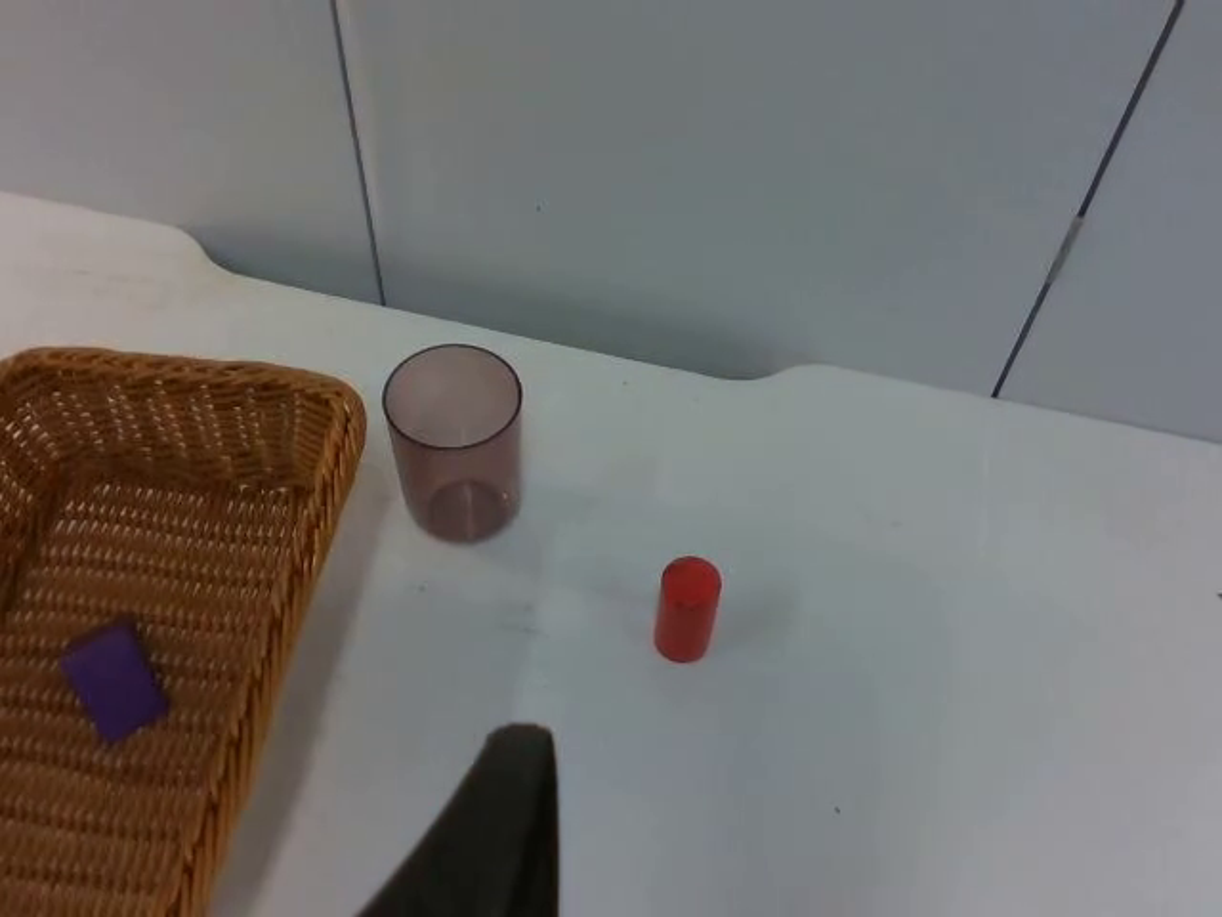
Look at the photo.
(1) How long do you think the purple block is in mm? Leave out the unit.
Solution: 54
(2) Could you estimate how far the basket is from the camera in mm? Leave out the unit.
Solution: 645
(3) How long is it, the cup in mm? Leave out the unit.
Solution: 109
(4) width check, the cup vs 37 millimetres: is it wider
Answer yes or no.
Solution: Yes
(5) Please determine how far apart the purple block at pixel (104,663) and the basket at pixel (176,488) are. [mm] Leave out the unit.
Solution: 118
